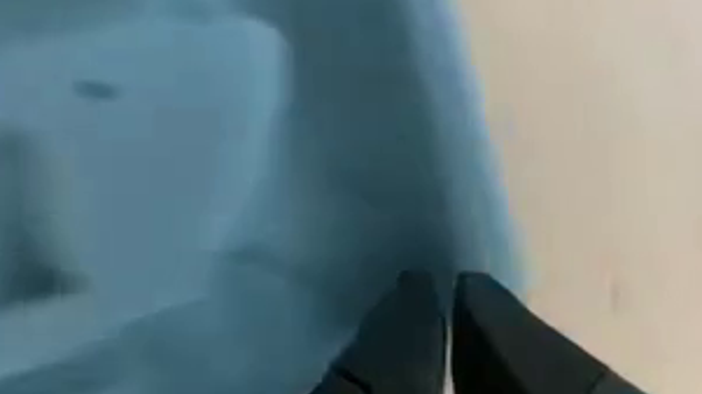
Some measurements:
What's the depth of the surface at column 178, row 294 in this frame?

About 12.9cm.

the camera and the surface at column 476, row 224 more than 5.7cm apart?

Yep.

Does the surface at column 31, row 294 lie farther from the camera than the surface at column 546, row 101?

Nope.

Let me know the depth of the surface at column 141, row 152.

About 12.8cm.

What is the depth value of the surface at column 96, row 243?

About 12.7cm.

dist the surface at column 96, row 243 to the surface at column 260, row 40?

About 4.3cm.

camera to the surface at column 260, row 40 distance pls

About 13.0cm.

